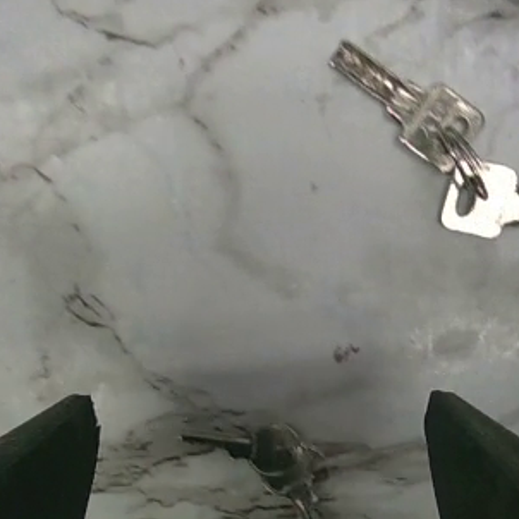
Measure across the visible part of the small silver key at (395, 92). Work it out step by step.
Physical size ≈ 4.2 cm
Opposite edges: (336, 48), (471, 149)
Apparent size = √((471 − 336)² + (149 − 48)²) = 169 px
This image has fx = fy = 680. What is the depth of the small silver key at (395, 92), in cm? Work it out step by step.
Distance from the camera = focal length × physical size / apparent size = 680 × 4.2 / 169 = 16.9 cm
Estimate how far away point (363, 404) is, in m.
0.18
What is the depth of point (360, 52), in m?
0.17
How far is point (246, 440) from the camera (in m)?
0.19
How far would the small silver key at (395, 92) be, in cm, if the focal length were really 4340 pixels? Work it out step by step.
Distance from the camera = focal length × physical size / apparent size = 4340 × 4.2 / 169 = 107.9 cm
